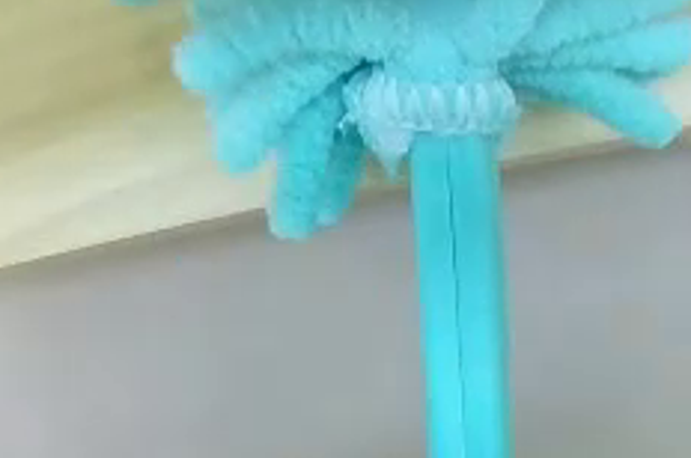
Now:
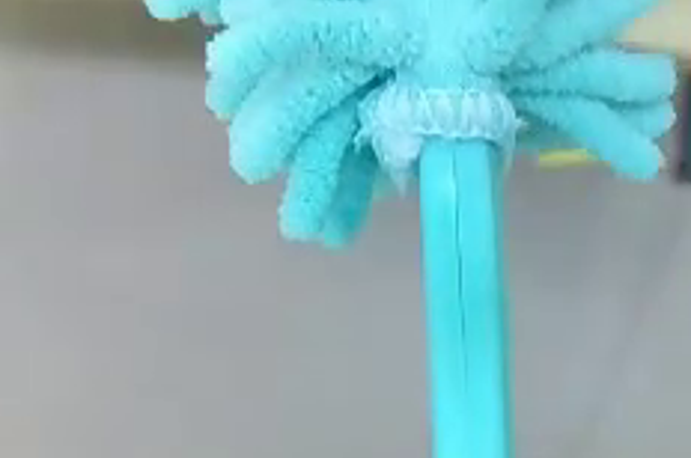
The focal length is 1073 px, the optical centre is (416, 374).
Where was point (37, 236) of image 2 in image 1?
out of view
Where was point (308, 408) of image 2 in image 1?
out of view
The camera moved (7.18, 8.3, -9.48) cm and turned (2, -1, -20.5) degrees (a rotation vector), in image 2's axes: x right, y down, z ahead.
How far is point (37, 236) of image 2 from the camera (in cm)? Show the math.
Same point in image 1: out of view, so can't triangulate
Depth by eye ≈ 45.5 cm
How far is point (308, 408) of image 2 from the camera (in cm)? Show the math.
Same point in image 1: out of view, so can't triangulate
Depth by eye ≈ 44.7 cm
